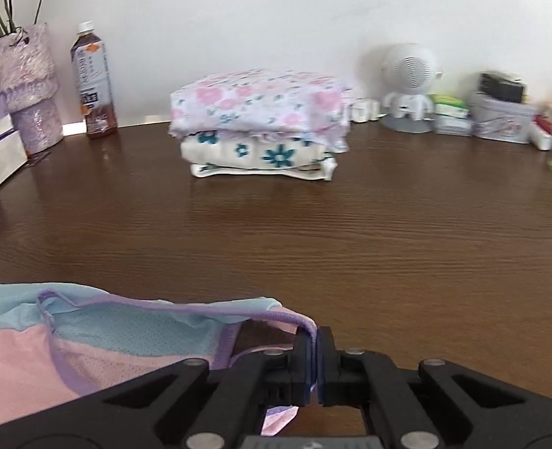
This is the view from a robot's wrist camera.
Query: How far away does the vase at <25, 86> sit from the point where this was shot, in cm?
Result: I'd say 51.1 cm.
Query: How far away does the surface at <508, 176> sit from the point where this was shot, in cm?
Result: I'd say 38.5 cm.
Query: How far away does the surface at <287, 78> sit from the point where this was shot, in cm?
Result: I'd say 37.7 cm.
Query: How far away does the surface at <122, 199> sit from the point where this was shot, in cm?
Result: I'd say 39.1 cm.
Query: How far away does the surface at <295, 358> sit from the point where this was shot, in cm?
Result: I'd say 10.8 cm.
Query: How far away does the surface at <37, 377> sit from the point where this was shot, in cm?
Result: I'd say 19.4 cm.
